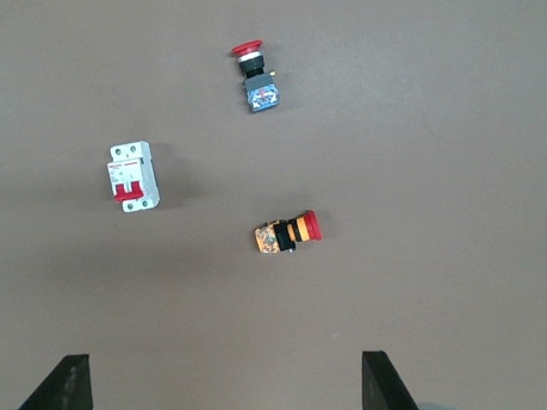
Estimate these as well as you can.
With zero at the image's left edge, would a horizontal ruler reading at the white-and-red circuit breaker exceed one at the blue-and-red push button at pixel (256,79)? no
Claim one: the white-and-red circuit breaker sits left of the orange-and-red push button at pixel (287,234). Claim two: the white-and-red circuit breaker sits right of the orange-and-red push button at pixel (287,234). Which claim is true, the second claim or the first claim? the first claim
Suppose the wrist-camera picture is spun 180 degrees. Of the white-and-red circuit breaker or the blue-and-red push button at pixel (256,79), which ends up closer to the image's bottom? the blue-and-red push button
